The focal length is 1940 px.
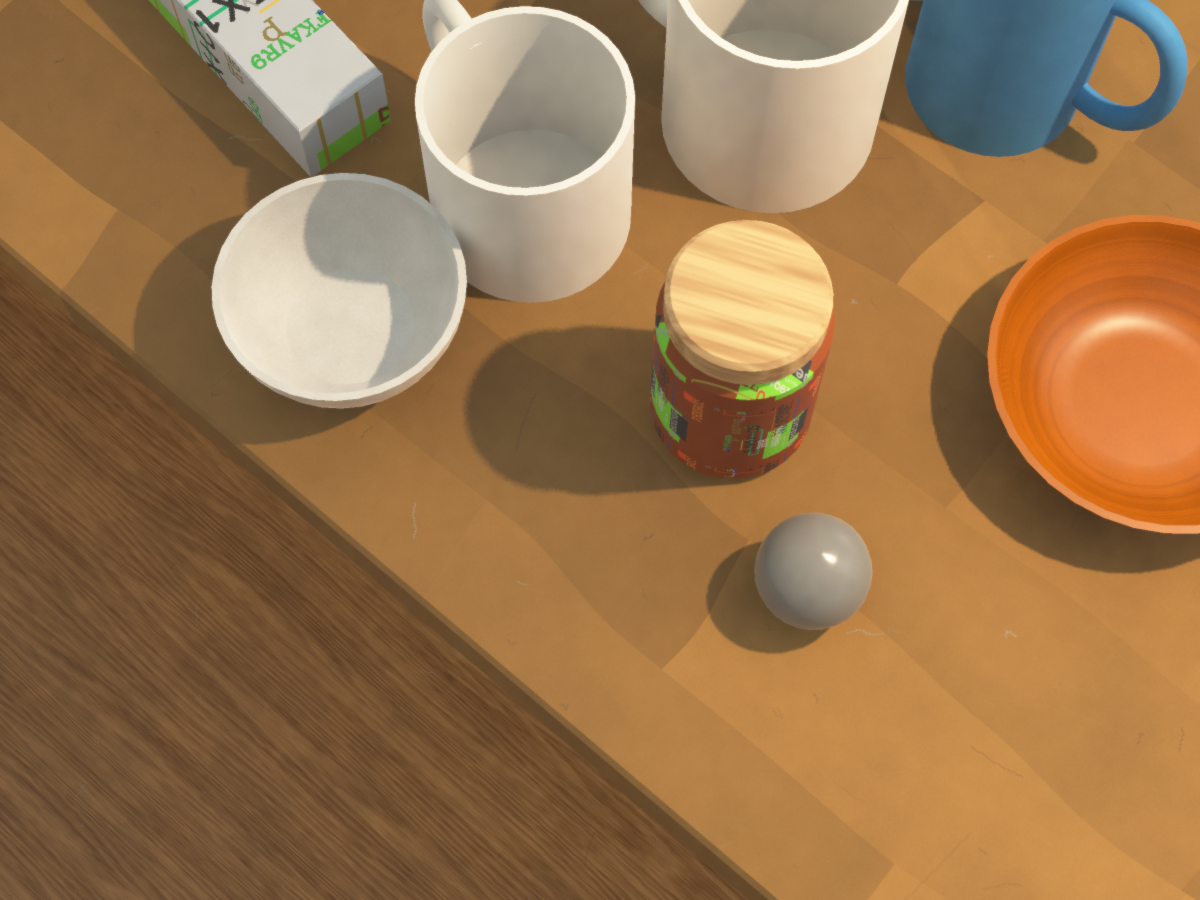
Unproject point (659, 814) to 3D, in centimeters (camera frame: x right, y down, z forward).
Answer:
(2.2, 13.4, 71.2)

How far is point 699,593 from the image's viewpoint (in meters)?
0.729

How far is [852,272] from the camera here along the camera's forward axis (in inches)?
30.72

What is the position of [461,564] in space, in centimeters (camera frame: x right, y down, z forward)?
(-5.2, 4.3, 73.3)

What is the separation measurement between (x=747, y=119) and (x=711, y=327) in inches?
4.32

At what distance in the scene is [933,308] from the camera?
0.774 m

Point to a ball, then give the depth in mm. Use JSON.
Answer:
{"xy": [813, 571], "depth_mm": 689}

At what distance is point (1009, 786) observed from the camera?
2.303ft

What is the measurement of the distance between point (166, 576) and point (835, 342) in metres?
0.951

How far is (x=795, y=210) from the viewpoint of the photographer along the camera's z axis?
791 mm

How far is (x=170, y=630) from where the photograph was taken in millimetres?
1577

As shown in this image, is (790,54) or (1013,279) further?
(790,54)

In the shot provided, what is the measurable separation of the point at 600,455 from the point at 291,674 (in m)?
0.869

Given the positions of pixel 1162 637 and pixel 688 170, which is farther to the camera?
pixel 688 170

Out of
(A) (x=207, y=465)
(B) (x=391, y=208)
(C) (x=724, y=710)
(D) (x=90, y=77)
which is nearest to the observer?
(C) (x=724, y=710)

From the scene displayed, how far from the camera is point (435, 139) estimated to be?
752 mm

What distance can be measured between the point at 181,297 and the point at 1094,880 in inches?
16.25

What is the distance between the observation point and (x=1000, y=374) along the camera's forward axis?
73.3 centimetres
